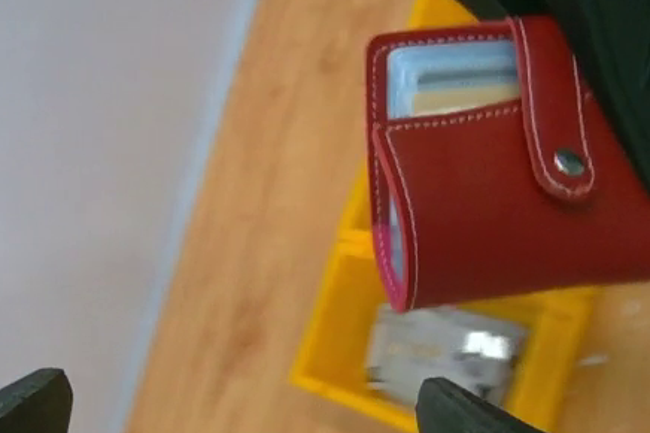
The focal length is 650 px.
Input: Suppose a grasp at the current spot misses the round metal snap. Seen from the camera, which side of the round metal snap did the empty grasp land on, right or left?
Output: Left
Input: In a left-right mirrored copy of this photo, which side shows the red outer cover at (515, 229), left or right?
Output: Left
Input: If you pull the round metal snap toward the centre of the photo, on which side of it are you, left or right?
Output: Left
